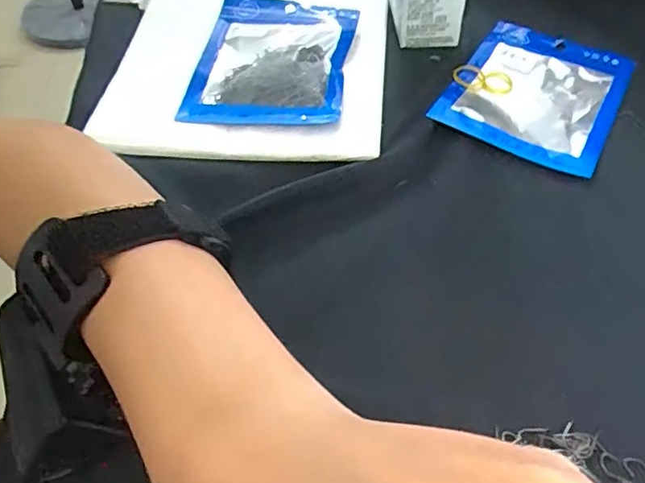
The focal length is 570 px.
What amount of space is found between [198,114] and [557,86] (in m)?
0.224

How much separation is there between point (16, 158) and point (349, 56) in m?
0.215

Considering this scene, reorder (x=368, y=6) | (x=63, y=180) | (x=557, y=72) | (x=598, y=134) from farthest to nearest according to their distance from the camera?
(x=368, y=6) → (x=557, y=72) → (x=598, y=134) → (x=63, y=180)

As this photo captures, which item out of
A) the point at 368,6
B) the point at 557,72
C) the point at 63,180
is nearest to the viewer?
the point at 63,180

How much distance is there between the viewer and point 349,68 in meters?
0.380

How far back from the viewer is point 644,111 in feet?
1.091

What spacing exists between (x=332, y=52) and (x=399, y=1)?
60 millimetres

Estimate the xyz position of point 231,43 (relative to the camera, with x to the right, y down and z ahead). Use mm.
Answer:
(-63, -136, 392)

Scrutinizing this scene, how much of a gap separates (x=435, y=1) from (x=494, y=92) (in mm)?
72

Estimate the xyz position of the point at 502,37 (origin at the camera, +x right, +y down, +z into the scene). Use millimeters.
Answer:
(125, -142, 388)

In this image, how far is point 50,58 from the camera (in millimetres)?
2121

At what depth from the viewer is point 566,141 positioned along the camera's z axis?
0.329m

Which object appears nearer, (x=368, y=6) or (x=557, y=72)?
(x=557, y=72)

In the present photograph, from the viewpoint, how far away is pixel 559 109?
340 mm

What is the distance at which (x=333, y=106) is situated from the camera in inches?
13.18

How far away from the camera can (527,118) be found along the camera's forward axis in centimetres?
34.3

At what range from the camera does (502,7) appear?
1.412 feet

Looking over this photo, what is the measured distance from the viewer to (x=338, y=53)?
14.46 inches

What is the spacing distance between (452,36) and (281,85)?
132mm

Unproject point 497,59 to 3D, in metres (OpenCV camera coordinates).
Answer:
(0.117, -0.121, 0.372)

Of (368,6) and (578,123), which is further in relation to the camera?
(368,6)

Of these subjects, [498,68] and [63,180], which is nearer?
[63,180]
